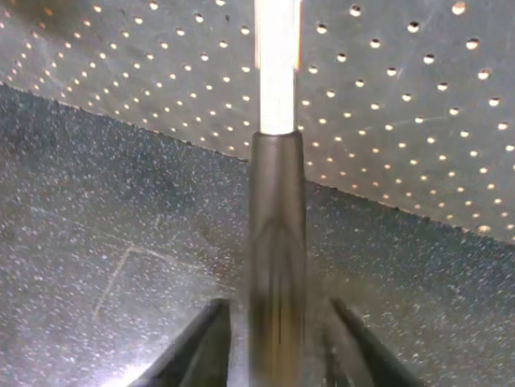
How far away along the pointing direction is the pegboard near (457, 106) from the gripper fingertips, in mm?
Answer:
108 mm.
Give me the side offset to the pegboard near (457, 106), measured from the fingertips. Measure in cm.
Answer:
9.1 cm to the right.
